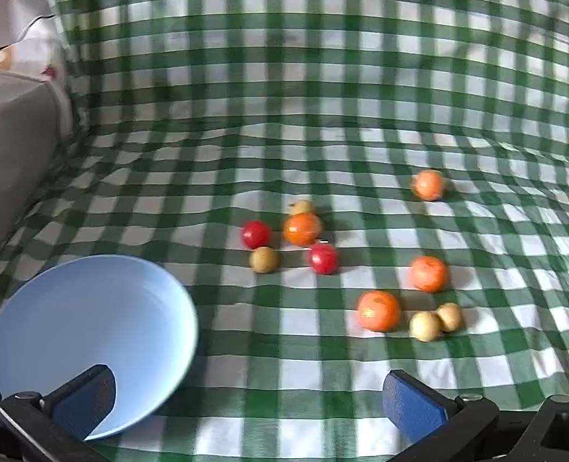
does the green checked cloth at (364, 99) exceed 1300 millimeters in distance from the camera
no
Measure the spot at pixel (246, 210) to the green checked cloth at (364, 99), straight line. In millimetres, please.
287 millimeters
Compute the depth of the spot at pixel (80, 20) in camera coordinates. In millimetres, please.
533 millimeters
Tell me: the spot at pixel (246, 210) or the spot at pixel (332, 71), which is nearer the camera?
the spot at pixel (246, 210)
